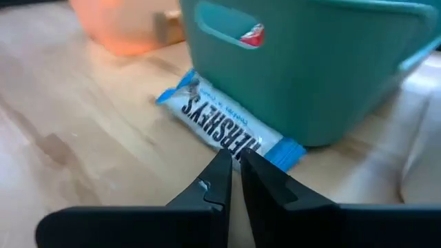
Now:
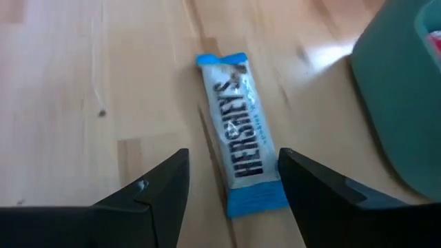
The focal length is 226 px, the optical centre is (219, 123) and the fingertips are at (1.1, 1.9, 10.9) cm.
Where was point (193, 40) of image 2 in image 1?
[26, 146]
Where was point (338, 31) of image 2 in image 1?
[182, 71]
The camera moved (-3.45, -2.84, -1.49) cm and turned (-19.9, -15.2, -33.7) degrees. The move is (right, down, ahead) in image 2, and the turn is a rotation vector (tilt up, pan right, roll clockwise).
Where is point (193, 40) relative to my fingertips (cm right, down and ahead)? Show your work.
In image 1: (26, 146)
Lens distortion: small
Corrected for the turn = (26, 146) rotated by (19.9, 15.2, 33.7) degrees = (136, -16)
Disparity in x = 136 − 193 = -57 px
Pixels from centre = 136 − 219 = -83 px
Depth = (focal length × move right − pixels from centre × move ahead) / disparity = (226 × (-3.45) − (-83) × (-1.49)) / (-57) = (-779.7 − 123.67) / (-57) = -903.37 / (-57) = 15.8 cm
Right of the camera = (x − centre x) × depth / focal length = (193 − 219) × 15.8 / 226 = -1.8 cm
Down from the camera = (y − centre y) × depth / focal length = (40 − 123) × 15.8 / 226 = -5.8 cm
Offset = (right, down, depth) − fingertips = (-1.8, -5.8, 15.8) − (1.1, 1.9, 10.9) = (-2.9, -7.7, 4.9) cm
Is that point where the fingertips would close? no
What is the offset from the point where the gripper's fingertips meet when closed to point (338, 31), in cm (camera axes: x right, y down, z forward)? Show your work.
In image 1: (182, 71)
Lens distortion: small
Corrected for the turn = (182, 71) rotated by (19.9, 15.2, 33.7) degrees = (305, -16)
Disparity in y = -16 − 31 = -47 px
Pixels from centre = -16 − 123 = -139 px
Depth = (focal length × move down − pixels from centre × move ahead) / disparity = (226 × (-2.84) − (-139) × (-1.49)) / (-47) = (-641.84 − 207.11) / (-47) = -848.95 / (-47) = 18.1 cm
Right of the camera ≈ 9.7 cm
Down from the camera ≈ -7.4 cm
Offset = (right, down, depth) − fingertips = (9.7, -7.4, 18.1) − (1.1, 1.9, 10.9) = (8.6, -9.3, 7.2) cm
Is that point where the fingertips would close? no
